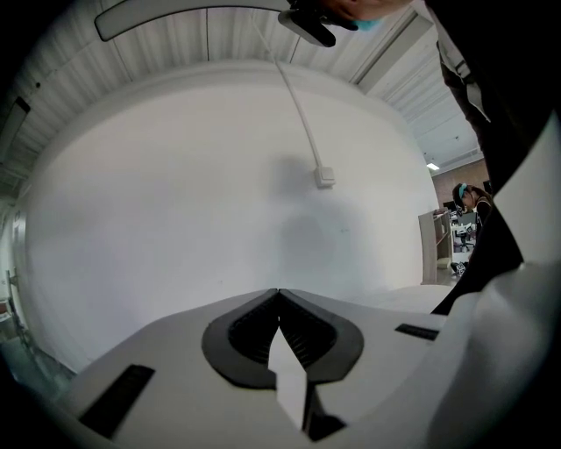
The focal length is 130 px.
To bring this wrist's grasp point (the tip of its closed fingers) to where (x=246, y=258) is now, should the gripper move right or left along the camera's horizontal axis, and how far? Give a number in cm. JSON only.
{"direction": "left", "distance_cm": 12.6}

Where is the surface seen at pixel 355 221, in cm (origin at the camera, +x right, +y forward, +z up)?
(39.6, 62.1, 2.2)

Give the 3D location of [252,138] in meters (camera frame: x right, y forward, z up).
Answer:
(-0.117, 0.541, 0.405)

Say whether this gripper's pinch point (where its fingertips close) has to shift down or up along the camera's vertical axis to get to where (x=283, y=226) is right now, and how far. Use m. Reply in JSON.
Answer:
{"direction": "up", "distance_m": 0.049}

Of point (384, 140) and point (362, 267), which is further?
point (384, 140)

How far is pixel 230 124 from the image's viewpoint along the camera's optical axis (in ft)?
1.713

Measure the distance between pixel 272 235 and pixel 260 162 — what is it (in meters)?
0.316

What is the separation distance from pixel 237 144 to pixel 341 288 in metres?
0.819

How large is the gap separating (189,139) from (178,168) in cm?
15.4

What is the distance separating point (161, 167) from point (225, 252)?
0.467m

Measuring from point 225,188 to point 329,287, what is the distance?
0.614 m

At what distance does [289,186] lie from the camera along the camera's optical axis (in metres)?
0.554

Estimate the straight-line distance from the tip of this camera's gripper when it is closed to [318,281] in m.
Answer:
0.497

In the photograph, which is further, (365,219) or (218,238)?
(365,219)

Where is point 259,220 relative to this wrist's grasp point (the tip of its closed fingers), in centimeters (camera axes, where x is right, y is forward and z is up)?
(-8.2, 39.8, 7.3)

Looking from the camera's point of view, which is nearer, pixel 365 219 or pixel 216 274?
pixel 216 274

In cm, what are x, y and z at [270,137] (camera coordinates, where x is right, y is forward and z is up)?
(-3.7, 56.1, 42.2)

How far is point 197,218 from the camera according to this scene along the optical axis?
0.454 meters

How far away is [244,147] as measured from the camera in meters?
0.527

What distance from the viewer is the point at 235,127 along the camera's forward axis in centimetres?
52.6

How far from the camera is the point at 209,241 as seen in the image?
0.456m

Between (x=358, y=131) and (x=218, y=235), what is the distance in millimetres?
1078

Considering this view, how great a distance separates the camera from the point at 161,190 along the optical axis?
0.426m

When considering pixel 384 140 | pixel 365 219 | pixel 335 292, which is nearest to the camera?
pixel 335 292

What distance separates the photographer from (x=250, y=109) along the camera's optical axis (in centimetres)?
55.6

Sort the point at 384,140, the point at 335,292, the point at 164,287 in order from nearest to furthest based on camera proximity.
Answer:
the point at 164,287 → the point at 335,292 → the point at 384,140

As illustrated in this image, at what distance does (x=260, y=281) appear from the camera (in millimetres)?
483
